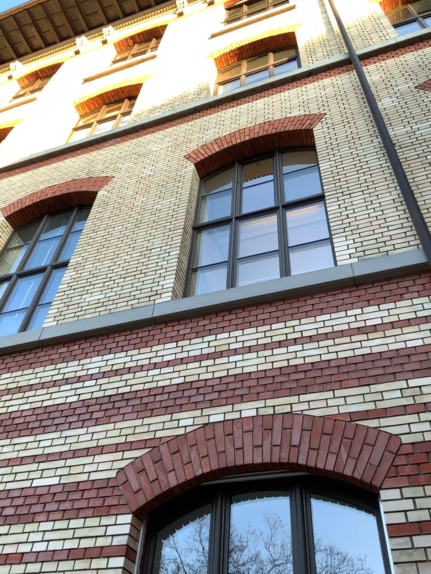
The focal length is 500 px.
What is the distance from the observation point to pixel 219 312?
474 centimetres

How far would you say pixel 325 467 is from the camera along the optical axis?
333cm

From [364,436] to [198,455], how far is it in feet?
3.98

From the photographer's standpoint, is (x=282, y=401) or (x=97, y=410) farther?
(x=97, y=410)

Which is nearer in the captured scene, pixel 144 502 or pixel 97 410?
pixel 144 502

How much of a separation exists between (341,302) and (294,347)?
0.59m

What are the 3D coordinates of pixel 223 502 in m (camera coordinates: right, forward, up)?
(0.06, 3.60, -1.55)

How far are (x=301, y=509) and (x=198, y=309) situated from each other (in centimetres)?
209

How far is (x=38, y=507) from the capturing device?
384 cm

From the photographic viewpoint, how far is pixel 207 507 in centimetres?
376

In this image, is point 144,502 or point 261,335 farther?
point 261,335

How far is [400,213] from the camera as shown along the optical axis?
475 centimetres

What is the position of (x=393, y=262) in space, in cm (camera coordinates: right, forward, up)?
(153, 431, 21)

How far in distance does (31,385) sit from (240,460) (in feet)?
7.79

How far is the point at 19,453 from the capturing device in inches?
169

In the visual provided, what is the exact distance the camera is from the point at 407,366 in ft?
11.9

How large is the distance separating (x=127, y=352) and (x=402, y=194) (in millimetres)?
3051

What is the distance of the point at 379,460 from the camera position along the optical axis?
3.23 metres

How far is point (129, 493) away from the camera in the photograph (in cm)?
370

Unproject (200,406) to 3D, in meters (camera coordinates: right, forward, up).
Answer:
(-0.12, 4.03, -0.96)

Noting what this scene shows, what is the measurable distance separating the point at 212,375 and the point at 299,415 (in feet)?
2.88
